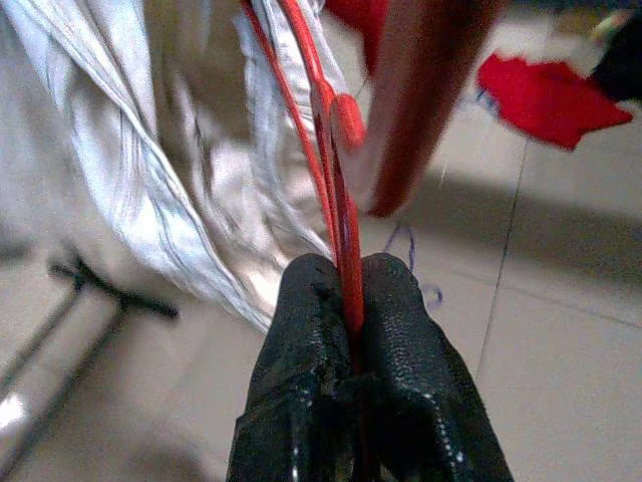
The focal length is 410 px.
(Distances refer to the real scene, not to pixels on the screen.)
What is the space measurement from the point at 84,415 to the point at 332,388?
3.204 ft

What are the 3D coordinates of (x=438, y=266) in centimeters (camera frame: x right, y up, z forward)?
(29.0, -6.5, 95.5)

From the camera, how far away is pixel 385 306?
0.07 metres

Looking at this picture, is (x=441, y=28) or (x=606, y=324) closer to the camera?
(x=441, y=28)

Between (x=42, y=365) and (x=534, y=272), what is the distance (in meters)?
1.11

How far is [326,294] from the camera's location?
73 mm

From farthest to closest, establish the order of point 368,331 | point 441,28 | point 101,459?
1. point 101,459
2. point 368,331
3. point 441,28

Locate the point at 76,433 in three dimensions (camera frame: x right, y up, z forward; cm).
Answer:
(-47.8, -39.0, 82.7)

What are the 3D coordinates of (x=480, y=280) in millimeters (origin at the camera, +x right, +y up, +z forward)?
(380, -95, 929)

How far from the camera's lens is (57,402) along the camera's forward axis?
854 millimetres

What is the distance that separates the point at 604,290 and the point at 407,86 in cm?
106.8

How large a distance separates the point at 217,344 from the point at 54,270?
47.4 centimetres

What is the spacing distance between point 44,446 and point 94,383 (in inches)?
5.34

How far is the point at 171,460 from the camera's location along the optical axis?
801mm

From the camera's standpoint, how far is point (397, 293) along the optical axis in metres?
0.07

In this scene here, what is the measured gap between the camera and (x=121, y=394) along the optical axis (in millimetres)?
856

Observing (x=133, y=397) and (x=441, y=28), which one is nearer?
(x=441, y=28)

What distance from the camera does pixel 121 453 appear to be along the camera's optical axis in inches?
31.87

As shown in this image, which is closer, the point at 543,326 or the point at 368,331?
the point at 368,331

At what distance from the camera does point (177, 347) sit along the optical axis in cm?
89.4

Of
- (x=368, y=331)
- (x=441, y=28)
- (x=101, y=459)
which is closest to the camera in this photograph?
(x=441, y=28)

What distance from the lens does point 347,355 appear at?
2.50 inches

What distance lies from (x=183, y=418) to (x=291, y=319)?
2.884ft
